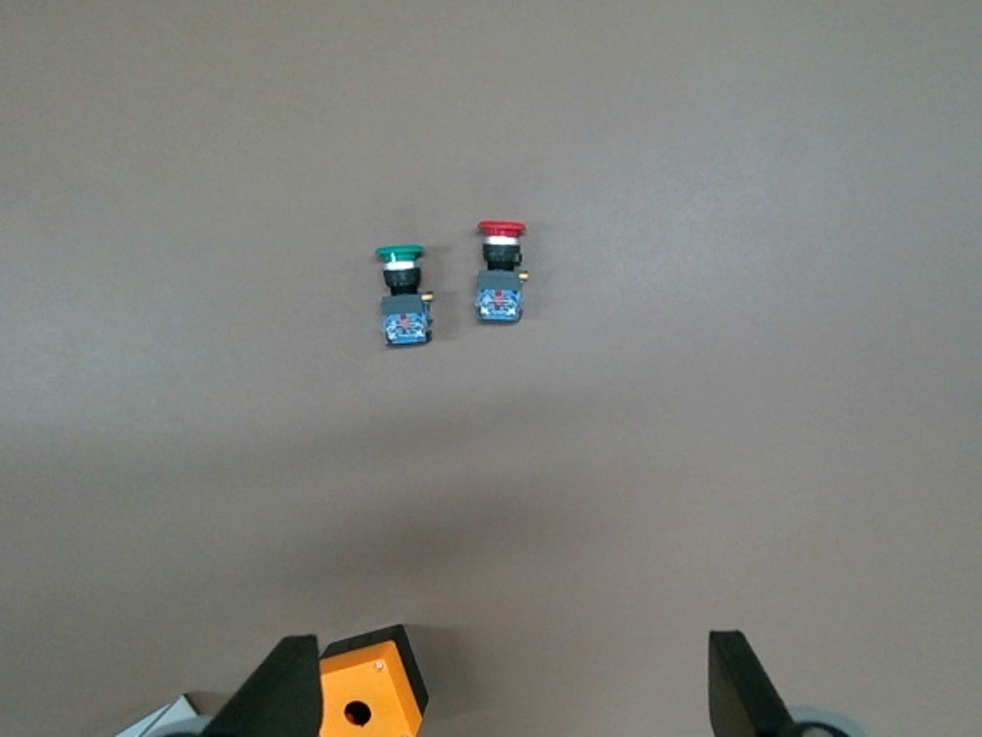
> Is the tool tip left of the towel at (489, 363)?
Not in this picture
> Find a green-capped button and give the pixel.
(401, 295)
